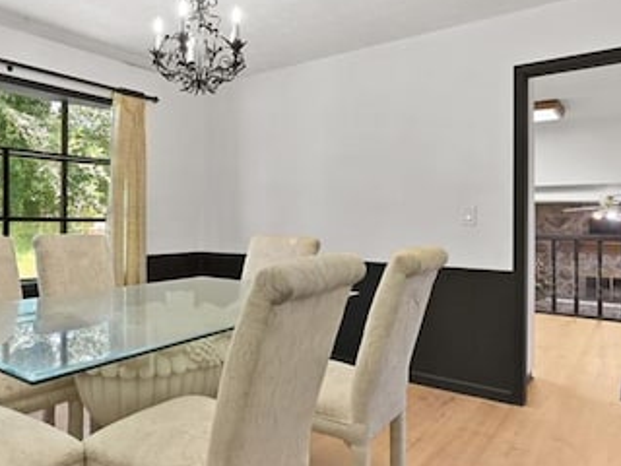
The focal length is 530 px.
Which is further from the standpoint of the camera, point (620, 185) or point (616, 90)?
point (620, 185)

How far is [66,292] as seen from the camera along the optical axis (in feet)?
8.69

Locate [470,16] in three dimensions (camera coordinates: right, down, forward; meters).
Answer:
(0.96, -1.37, 3.65)

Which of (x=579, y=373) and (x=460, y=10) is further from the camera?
(x=579, y=373)

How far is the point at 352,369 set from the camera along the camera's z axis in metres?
2.31

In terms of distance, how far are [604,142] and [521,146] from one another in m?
4.08

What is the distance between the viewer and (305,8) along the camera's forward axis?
10.8 ft

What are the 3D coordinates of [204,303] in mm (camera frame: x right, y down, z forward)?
(-499, 326, 2391)

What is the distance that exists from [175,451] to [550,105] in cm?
584

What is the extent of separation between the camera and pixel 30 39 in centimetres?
330

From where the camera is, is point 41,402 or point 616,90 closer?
point 41,402

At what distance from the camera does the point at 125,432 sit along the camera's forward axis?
4.85ft

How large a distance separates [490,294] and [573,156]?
4.27m

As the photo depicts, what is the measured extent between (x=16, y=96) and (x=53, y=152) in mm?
461

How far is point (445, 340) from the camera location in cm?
382

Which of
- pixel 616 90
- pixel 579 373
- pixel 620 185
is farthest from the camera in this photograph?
pixel 620 185

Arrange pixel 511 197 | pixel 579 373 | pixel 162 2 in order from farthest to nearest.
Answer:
1. pixel 579 373
2. pixel 511 197
3. pixel 162 2

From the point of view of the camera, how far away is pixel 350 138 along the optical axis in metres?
4.21

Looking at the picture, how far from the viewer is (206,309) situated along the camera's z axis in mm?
2248

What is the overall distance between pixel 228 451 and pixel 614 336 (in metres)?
5.51

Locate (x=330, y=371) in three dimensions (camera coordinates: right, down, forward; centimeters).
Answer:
(6, 57, 222)

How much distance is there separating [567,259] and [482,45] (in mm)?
4734

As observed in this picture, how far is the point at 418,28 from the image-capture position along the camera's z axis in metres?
3.79
